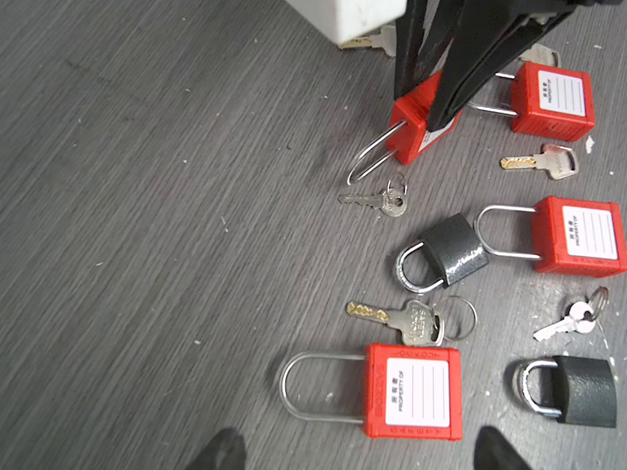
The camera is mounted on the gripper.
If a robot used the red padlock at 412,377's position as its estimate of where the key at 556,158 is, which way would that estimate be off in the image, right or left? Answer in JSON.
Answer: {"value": "left"}
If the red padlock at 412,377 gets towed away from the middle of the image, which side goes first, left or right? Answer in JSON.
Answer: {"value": "right"}
